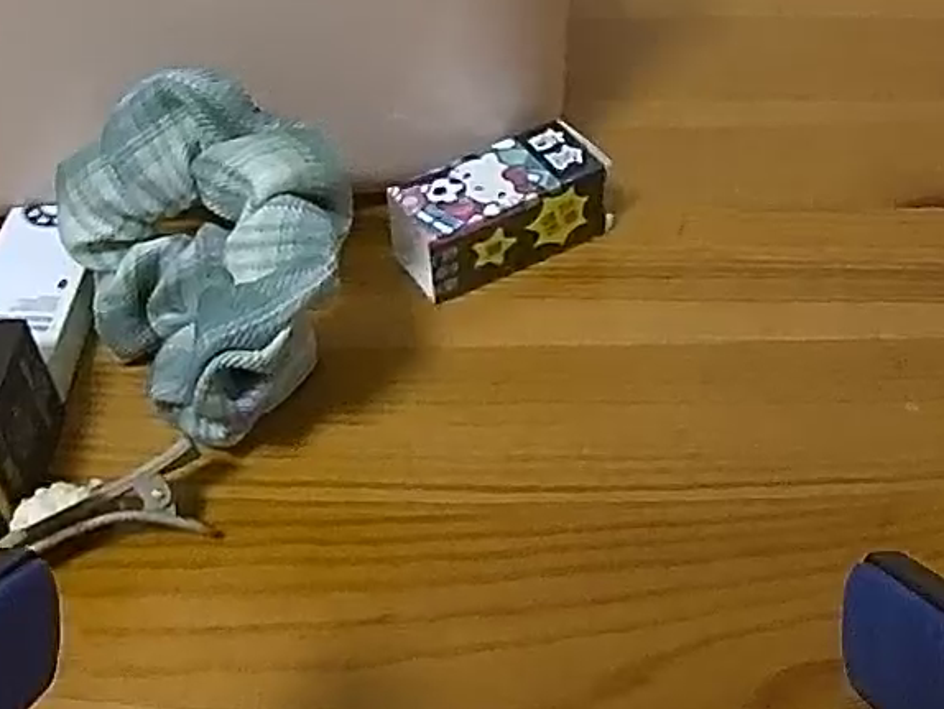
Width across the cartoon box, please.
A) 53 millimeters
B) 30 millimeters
B
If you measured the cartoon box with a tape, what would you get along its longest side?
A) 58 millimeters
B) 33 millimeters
A
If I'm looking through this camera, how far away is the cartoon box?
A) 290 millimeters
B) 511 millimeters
A
